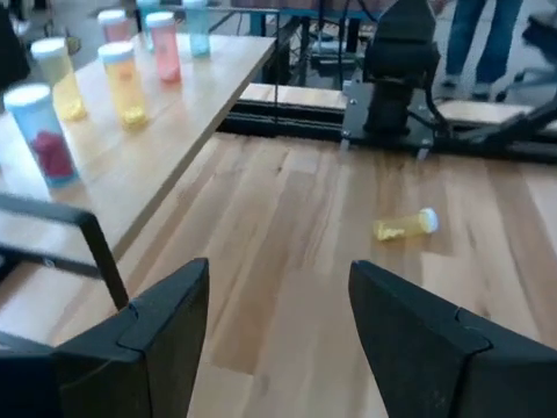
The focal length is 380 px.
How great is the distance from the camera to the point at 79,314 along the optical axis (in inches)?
12.89

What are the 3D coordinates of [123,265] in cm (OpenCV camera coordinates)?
(-15.9, 5.8, 37.3)

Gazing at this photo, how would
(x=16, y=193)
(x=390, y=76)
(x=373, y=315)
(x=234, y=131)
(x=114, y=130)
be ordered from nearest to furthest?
1. (x=373, y=315)
2. (x=16, y=193)
3. (x=114, y=130)
4. (x=390, y=76)
5. (x=234, y=131)

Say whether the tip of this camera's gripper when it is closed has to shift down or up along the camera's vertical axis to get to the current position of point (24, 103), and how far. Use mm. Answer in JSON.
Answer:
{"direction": "up", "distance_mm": 81}

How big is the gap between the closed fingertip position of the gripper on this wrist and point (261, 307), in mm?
239

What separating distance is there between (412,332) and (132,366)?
53mm

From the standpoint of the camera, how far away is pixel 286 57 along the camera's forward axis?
7.596 feet

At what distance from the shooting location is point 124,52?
272mm

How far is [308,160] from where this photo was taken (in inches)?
20.48

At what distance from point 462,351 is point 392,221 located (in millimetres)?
365

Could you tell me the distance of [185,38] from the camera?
1.580 ft

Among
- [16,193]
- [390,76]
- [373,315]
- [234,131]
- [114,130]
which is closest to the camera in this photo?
[373,315]

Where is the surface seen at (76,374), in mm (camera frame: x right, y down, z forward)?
(-20, 16, 35)

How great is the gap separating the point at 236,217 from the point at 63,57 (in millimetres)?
229

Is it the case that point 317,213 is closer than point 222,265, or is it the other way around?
point 222,265

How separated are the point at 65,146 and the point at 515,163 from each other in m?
0.53

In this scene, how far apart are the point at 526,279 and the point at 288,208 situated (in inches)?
9.61

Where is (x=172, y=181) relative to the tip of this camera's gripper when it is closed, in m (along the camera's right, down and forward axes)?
(-0.076, -0.039, 0.146)

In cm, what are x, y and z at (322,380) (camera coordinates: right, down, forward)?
(3.3, 13.1, 28.8)

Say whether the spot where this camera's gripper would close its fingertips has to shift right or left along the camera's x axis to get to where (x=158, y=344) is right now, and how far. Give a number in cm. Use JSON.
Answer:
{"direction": "left", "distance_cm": 2.2}

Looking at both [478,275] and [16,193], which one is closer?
[16,193]

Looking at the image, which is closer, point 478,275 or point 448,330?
point 448,330

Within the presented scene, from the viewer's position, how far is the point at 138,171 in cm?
25.5

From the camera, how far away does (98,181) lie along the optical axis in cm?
24.5

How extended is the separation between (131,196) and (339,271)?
0.715ft

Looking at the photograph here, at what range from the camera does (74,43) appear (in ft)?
10.56

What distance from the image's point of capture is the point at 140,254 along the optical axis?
38.5 cm
